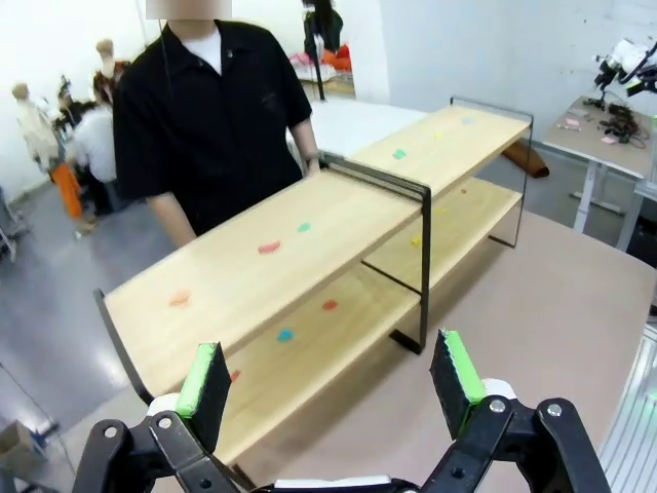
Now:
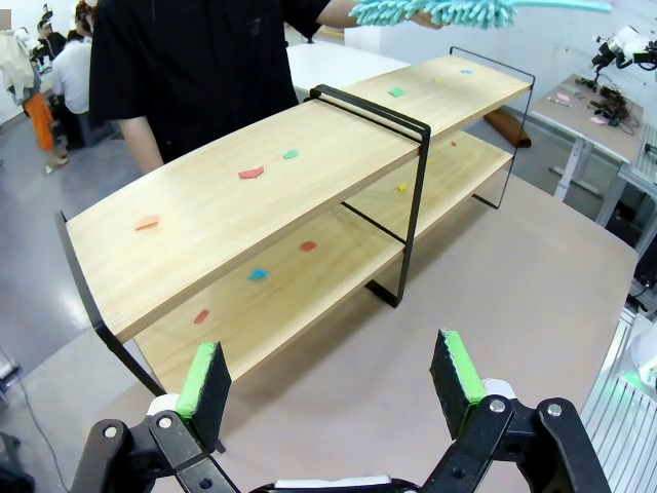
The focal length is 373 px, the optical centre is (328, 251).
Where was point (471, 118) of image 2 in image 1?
[473, 169]
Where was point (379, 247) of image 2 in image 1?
[396, 300]
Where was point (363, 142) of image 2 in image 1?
[370, 208]
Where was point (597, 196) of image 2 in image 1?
[619, 214]
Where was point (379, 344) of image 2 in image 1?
[405, 391]
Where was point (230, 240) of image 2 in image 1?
[253, 311]
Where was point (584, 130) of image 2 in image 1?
[596, 153]
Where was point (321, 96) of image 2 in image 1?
[330, 165]
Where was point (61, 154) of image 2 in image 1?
[89, 220]
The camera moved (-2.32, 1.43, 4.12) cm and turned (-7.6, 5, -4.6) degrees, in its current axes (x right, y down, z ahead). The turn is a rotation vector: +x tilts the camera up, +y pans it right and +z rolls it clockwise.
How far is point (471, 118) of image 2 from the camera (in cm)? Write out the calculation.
In image 1: (473, 169)
Lens distortion: too large to triangulate
Estimated depth ≈ 50.1 cm
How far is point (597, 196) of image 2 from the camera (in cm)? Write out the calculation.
In image 1: (619, 214)
Lens distortion: too large to triangulate
Estimated depth ≈ 210.7 cm
